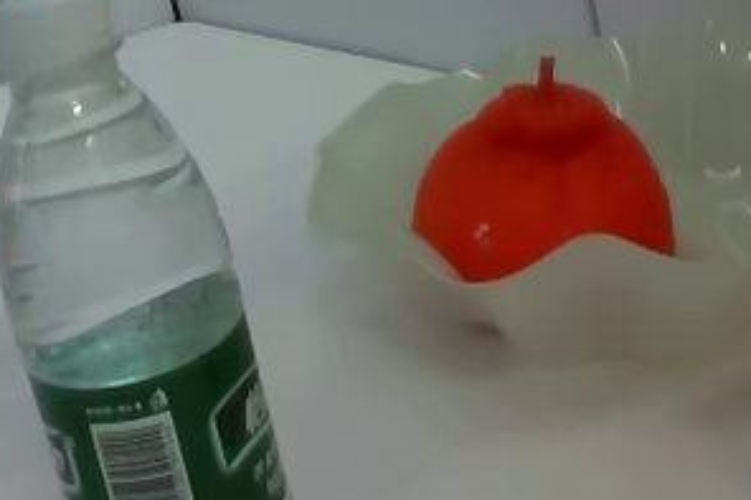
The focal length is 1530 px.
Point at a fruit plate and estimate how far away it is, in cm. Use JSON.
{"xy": [724, 97], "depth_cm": 59.8}
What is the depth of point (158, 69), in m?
0.947
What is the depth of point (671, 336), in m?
0.480
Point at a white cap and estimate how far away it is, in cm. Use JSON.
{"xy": [49, 24], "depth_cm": 37.4}
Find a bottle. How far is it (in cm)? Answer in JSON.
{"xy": [120, 290], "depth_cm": 37.8}
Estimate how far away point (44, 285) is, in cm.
38.2
